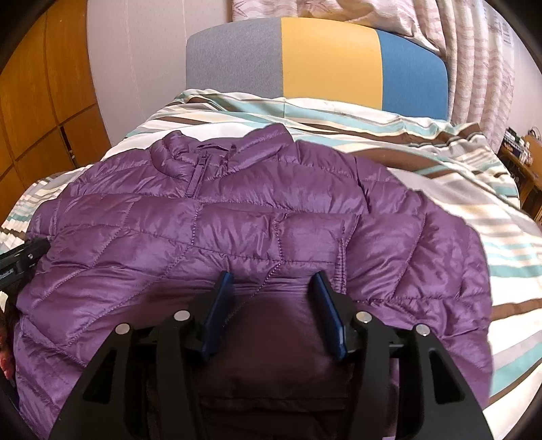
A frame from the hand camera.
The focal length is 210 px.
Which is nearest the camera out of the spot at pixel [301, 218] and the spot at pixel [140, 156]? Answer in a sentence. It's the spot at pixel [301, 218].
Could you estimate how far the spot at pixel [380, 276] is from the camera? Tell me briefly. Roughly 12.1 centimetres.
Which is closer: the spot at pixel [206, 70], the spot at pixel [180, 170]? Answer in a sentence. It looks like the spot at pixel [180, 170] is nearer.
